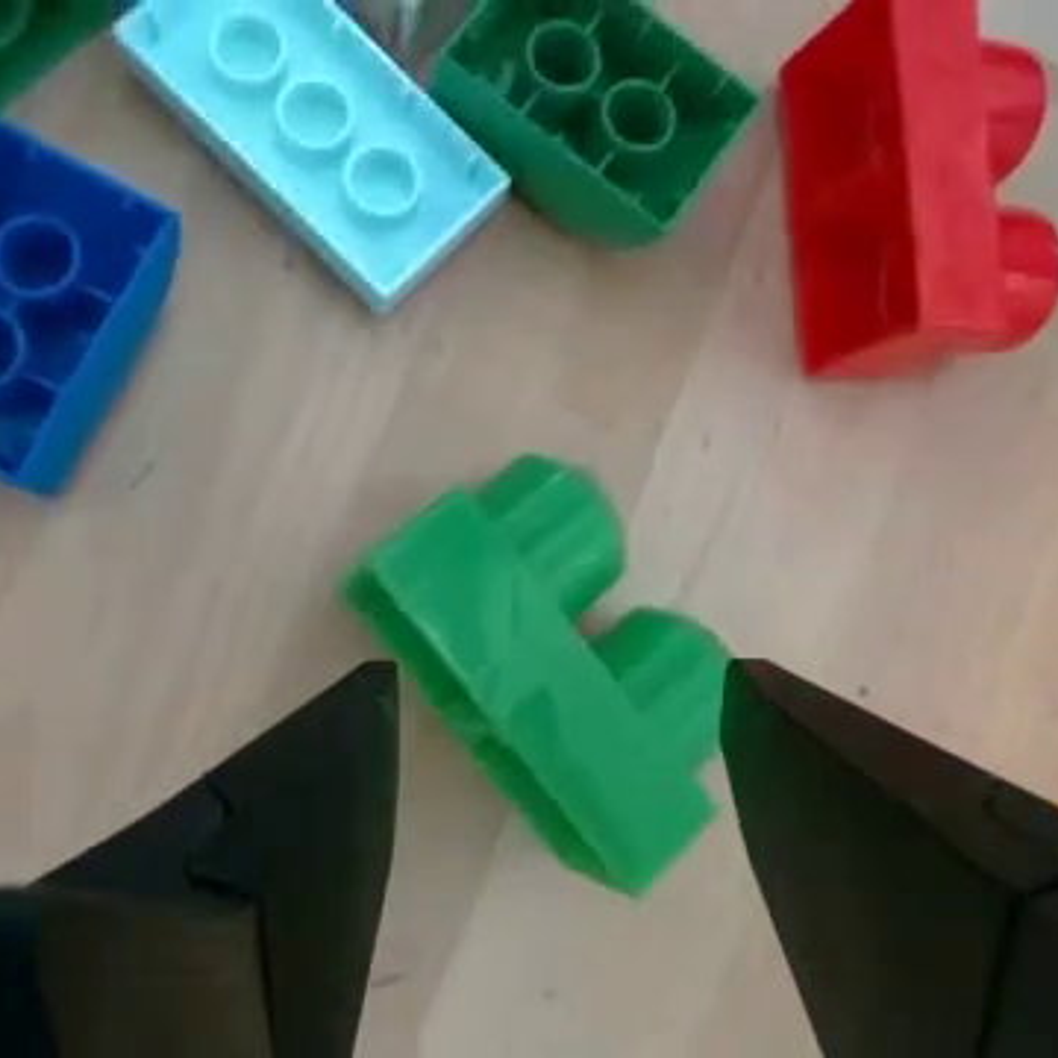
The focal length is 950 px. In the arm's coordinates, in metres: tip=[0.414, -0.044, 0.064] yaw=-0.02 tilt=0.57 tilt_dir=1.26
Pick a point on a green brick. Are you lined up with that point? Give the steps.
Green brick: pixel (598, 104)
Spot straight below the gripper: (513, 698)
Gap right in the image ~ 0.017 m
Gap up in the image ~ 0.098 m
Image right, in the arm's axes = (cos(yaw), sin(yaw)) = (cos(-0.02), sin(-0.02)) = (1.000, -0.020)
Image up, in the arm's axes = (-sin(yaw), cos(yaw)) = (0.020, 1.000)
Move = gap right * image right + gap up * image up = 0.017 * (1.000, -0.020) + 0.098 * (0.020, 1.000) = (0.019, 0.098) m
Target = tip + move = (0.414, -0.044) + (0.019, 0.098) = (0.433, 0.054) m
Length of the move = sqrt(0.019**2 + 0.098**2) = 0.100 m
Lined up (within 0.02 m)? 0.100 >= 0.02, so no
